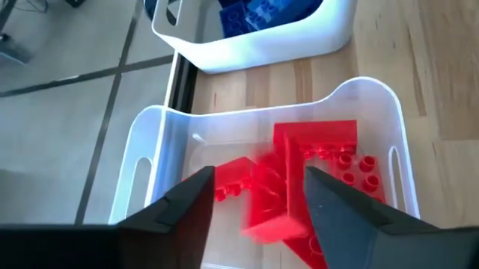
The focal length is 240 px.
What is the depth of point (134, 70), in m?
1.70
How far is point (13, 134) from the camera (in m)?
2.03
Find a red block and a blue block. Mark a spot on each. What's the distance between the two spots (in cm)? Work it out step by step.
Red block: pixel (232, 172), depth ≈ 20.8 cm
Blue block: pixel (235, 25), depth ≈ 27.6 cm
Difference in the image plane ≈ 15.7 cm
Depth difference = 27.6 - 20.8 = 6.8 cm
Distance = sqrt(difference in the image plane^2 + depth difference^2) = sqrt(15.7^2 + 6.8^2) = 17.1 cm
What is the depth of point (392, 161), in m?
0.19
